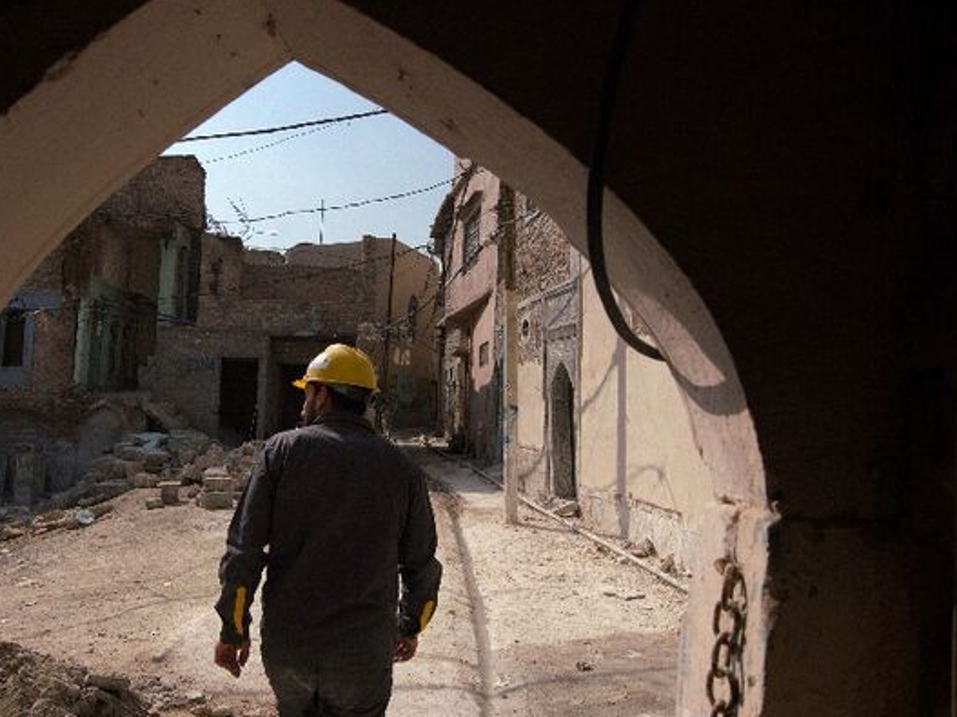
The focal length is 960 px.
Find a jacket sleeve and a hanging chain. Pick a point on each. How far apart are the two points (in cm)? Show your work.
Jacket sleeve: pixel (247, 550), depth ≈ 266.0 cm
Hanging chain: pixel (727, 672), depth ≈ 202.5 cm
Difference across the image ≈ 108.9 cm
Depth difference = 266.0 − 202.5 = 63.5 cm
Distance = √(difference across the image² + depth difference²) = √(108.9² + 63.5²) = 126.1 cm
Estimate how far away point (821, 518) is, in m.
1.959
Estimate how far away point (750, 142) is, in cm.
198.8
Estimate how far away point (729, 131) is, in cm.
199.1
